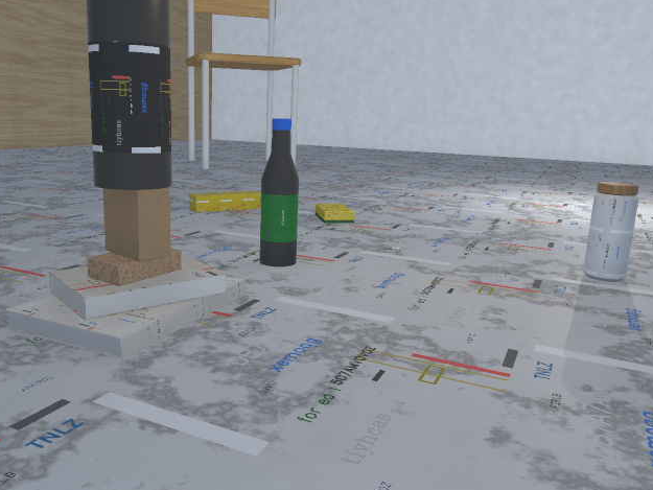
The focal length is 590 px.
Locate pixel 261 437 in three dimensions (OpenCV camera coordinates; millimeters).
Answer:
(-50, 146, 445)

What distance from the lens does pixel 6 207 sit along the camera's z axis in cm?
134.2

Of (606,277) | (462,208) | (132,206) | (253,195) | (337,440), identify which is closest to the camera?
(337,440)

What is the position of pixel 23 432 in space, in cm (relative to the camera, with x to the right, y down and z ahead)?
(-22.9, 14.1, 43.0)

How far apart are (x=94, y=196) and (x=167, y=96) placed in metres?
1.012

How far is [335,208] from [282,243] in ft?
1.461

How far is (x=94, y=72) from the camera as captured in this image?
611mm

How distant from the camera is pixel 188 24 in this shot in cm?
261.3

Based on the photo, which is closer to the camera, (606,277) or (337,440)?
(337,440)

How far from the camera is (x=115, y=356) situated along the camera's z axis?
22.35 inches

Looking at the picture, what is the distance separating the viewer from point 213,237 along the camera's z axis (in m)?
1.120

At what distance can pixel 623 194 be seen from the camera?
35.66 inches

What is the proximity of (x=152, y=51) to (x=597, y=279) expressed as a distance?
739 millimetres

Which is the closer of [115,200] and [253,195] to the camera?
[115,200]

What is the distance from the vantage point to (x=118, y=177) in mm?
626

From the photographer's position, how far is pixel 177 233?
114.3 cm

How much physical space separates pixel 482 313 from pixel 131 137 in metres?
0.475

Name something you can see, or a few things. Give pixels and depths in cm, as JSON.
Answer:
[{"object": "box", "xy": [138, 223], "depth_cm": 64.1}, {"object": "sponge", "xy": [334, 213], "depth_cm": 131.6}, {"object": "book", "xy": [135, 294], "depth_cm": 63.5}]
